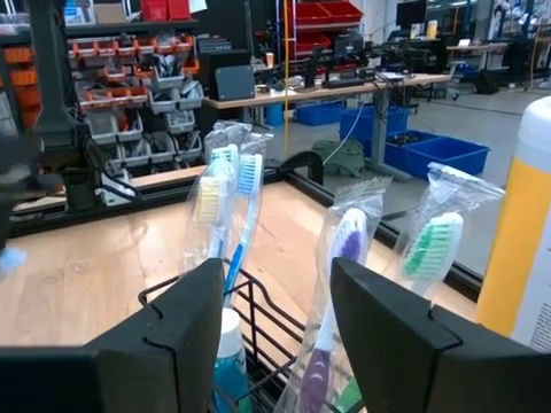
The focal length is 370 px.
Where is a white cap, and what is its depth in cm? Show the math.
Location: (232, 342)
Opposite edges: (229, 356), (234, 311)
Size in pixels = √((234 − 229)² + (356 − 311)²) = 45 px
Physical size ≈ 2.7 cm
Distance from the camera = focal length × physical size ÷ size in pixels = 370 × 2.7 ÷ 45 = 22.2 cm
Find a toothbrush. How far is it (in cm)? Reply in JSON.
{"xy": [349, 240], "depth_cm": 13.5}
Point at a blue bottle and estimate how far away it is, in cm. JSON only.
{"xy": [230, 371], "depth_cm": 23.0}
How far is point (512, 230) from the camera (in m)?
0.211
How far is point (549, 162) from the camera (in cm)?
18.4
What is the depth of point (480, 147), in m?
2.846
